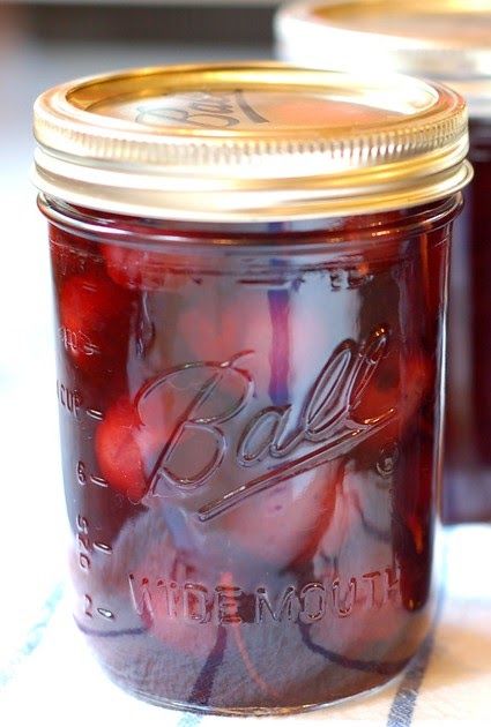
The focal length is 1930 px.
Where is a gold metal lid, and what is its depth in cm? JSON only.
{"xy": [250, 142], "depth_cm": 39.1}
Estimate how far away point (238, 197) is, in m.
0.391
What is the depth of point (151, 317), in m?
0.405
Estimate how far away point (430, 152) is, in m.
0.407
